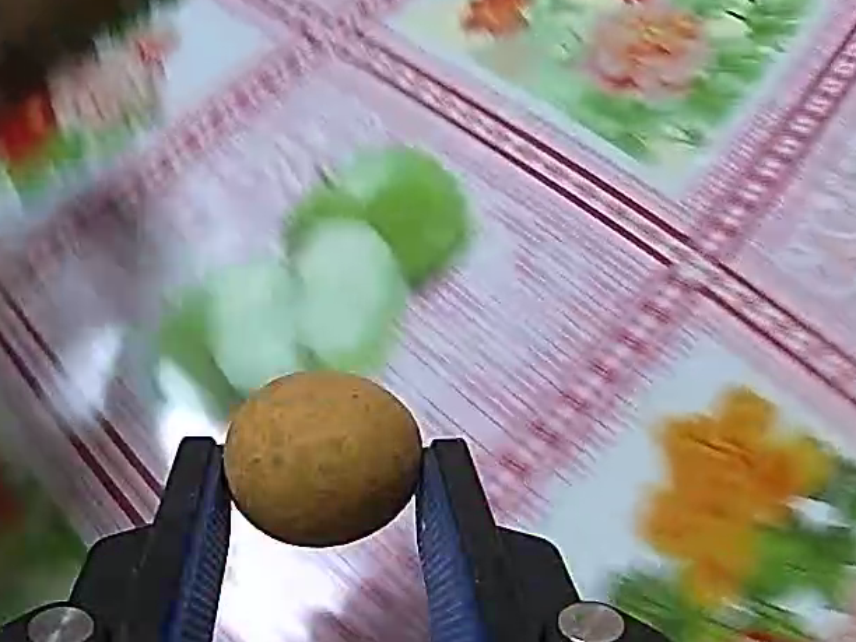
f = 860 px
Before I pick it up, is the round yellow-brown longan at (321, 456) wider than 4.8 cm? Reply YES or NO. NO
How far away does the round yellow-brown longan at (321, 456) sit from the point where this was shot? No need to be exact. 11 cm
